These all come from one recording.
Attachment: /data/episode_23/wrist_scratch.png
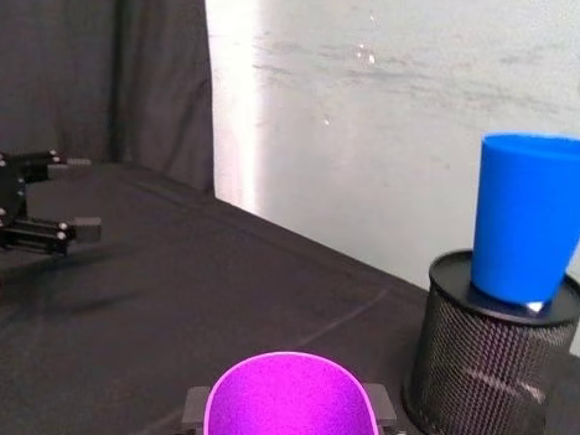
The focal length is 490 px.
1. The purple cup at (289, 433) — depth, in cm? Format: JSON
{"value_cm": 16}
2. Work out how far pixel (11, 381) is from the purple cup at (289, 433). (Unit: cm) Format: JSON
{"value_cm": 25}
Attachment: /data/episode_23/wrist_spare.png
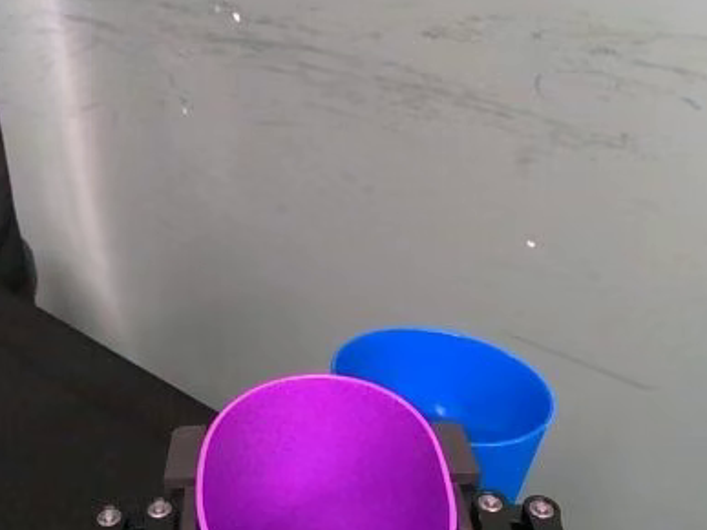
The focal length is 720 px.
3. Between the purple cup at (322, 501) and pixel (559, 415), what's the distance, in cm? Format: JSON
{"value_cm": 52}
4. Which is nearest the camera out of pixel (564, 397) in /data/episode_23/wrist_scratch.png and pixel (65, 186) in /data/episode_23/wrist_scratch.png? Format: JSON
{"value": "pixel (564, 397) in /data/episode_23/wrist_scratch.png"}
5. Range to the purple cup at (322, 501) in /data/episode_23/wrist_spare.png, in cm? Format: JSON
{"value_cm": 17}
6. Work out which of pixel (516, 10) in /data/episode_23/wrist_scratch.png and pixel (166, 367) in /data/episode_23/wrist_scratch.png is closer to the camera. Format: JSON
{"value": "pixel (166, 367) in /data/episode_23/wrist_scratch.png"}
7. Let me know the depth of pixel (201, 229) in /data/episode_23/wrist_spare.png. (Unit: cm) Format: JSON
{"value_cm": 84}
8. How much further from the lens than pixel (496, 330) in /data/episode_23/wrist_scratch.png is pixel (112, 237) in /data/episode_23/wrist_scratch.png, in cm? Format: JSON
{"value_cm": 30}
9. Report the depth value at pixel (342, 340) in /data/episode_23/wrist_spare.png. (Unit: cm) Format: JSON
{"value_cm": 78}
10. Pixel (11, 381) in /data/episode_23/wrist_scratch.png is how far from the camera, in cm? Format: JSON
{"value_cm": 32}
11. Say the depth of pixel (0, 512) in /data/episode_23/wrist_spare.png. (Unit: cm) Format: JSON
{"value_cm": 38}
